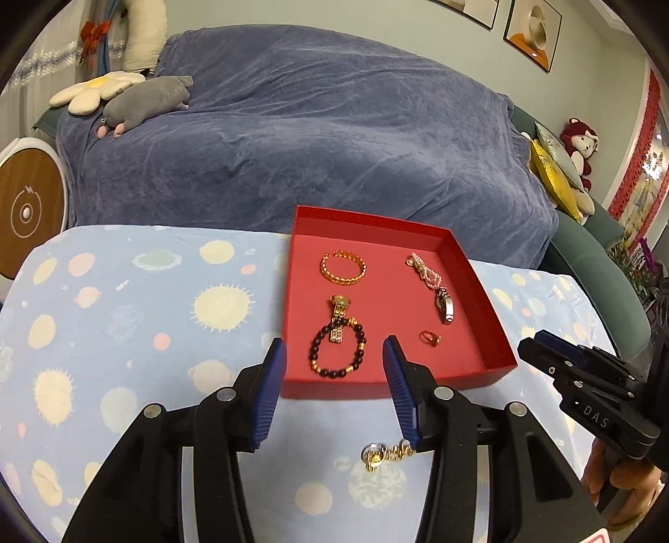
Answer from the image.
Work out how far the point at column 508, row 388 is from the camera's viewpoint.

253 millimetres

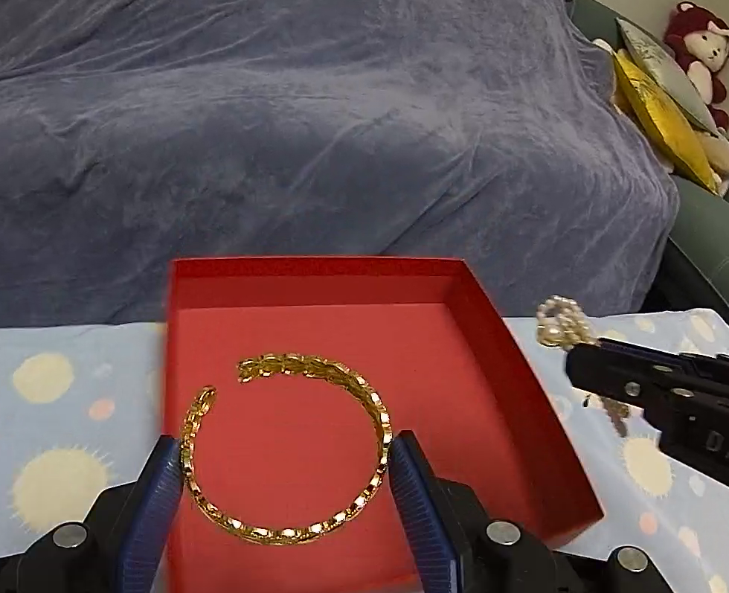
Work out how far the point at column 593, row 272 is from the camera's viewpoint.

1007 millimetres

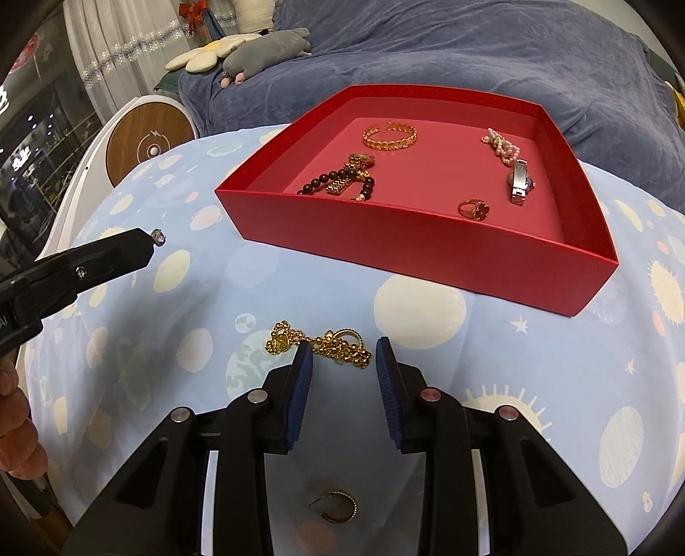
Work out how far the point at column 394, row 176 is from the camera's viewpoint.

210 millimetres

